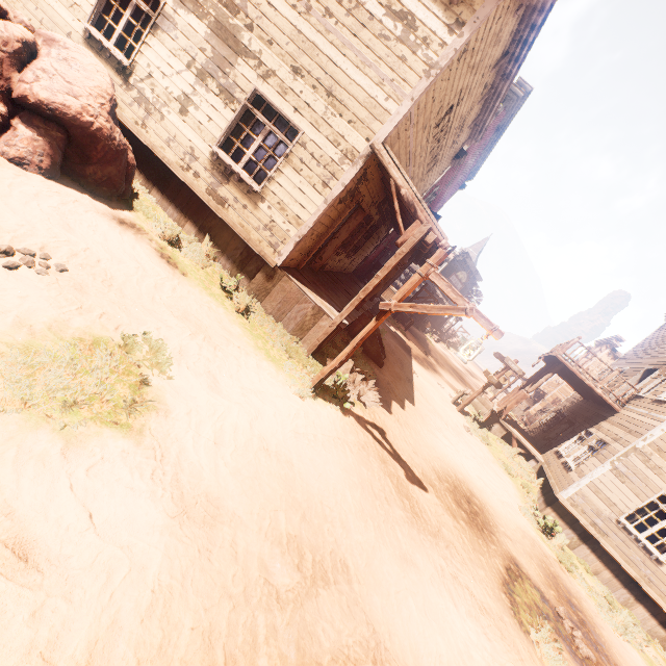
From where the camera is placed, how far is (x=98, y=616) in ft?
6.59

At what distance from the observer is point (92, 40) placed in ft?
24.1

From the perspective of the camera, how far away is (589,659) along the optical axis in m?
6.20

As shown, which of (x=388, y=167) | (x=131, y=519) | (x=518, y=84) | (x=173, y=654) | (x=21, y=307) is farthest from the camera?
(x=518, y=84)

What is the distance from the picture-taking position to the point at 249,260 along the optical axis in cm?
751

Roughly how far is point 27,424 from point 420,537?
5.22 m

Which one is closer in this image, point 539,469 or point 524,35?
point 524,35

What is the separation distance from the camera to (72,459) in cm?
257

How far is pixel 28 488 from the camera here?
88.1 inches

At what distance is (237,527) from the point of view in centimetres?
312

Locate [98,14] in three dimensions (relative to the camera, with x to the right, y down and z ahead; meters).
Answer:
(-5.13, -6.98, 7.29)

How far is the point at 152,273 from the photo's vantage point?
17.7ft

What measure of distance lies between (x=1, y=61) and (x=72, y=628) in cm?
703

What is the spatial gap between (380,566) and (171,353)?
12.2ft

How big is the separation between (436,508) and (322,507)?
10.8 ft

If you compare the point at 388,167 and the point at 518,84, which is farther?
the point at 518,84

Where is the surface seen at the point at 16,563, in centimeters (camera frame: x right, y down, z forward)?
(-185, 134, 194)

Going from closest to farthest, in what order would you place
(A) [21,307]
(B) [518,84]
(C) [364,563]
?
(A) [21,307]
(C) [364,563]
(B) [518,84]

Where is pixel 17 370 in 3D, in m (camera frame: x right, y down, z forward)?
(-2.59, 0.31, 2.73)

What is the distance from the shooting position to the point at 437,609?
4.22 metres

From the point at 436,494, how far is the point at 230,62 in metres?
9.77

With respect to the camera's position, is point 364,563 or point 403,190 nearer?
point 364,563

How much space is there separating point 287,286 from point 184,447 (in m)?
4.51
